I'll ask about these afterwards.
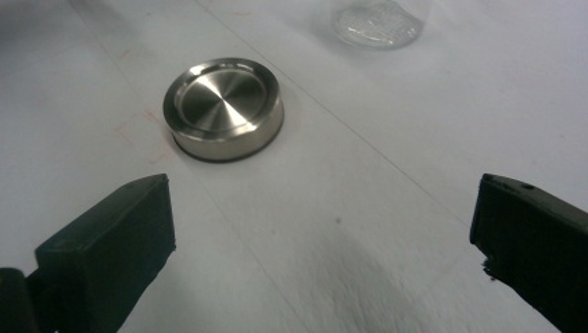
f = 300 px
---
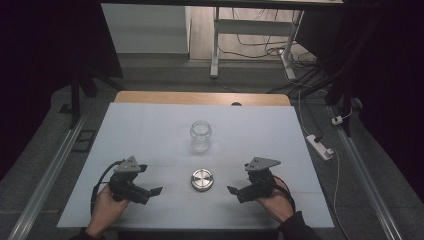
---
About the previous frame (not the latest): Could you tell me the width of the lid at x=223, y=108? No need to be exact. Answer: Roughly 0.07 meters
